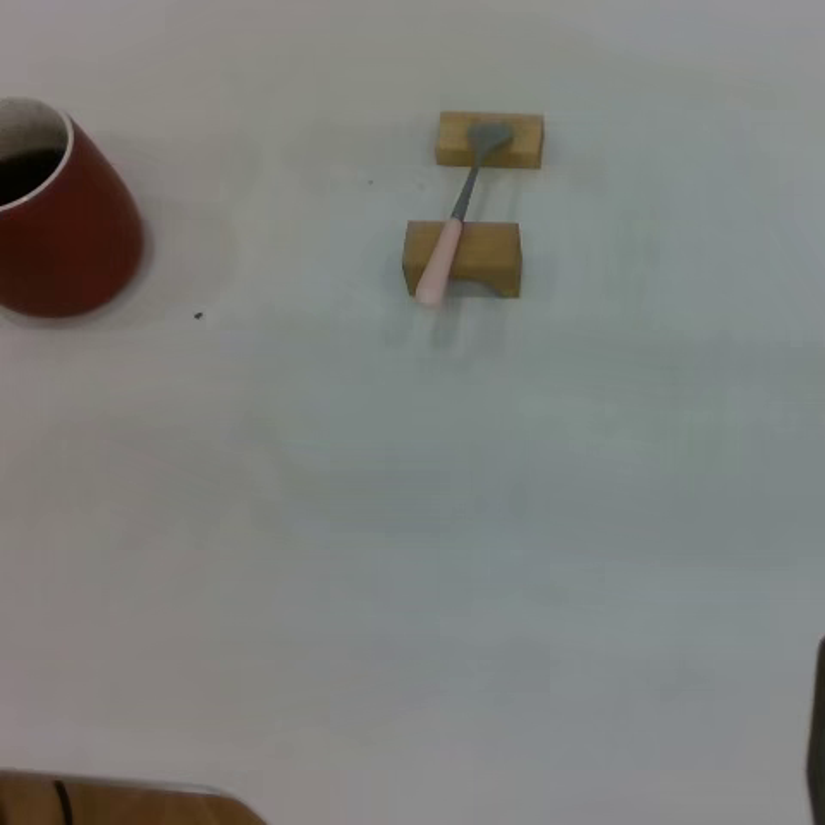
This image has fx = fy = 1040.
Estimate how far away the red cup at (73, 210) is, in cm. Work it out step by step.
Actual size ≈ 10.2 cm
Edges: (73, 121), (73, 315)
Apparent size = 315 - 121 = 194 px
Distance = focal length * actual size / apparent size = 1040 * 10.2 / 194 = 54.7 cm
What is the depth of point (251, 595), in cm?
49.5
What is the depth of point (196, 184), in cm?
61.5
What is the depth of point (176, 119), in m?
0.638
